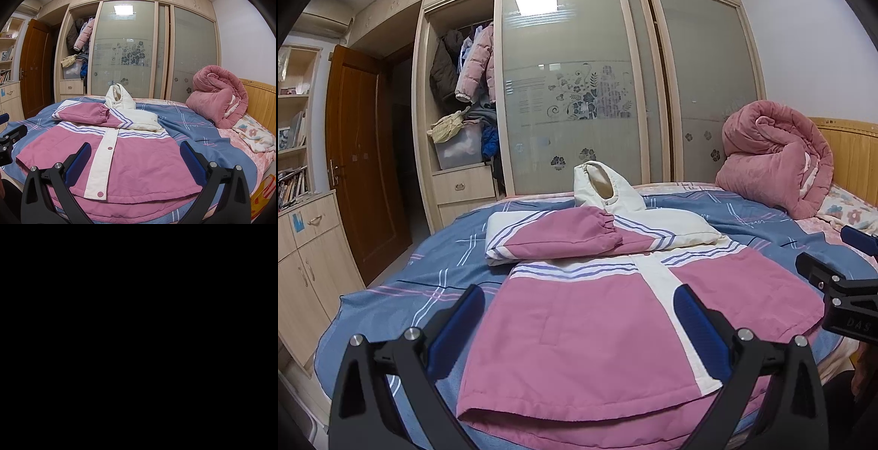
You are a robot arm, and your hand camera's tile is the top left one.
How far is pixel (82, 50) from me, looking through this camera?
119.9 cm.

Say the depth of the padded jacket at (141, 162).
28.3 cm.

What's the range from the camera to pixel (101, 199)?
16.5 cm.

